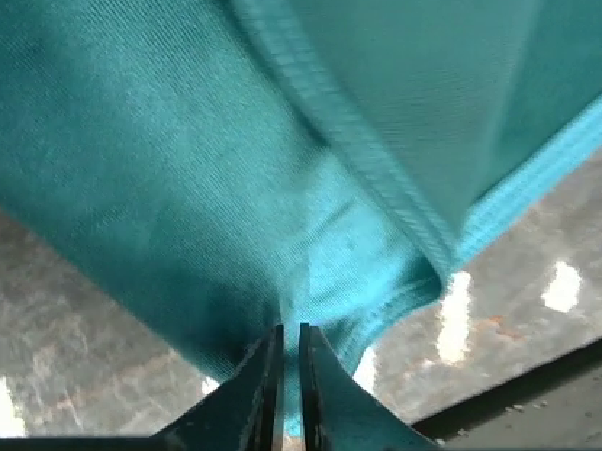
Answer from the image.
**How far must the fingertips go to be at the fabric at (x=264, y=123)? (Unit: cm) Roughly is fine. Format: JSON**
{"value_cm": 6}

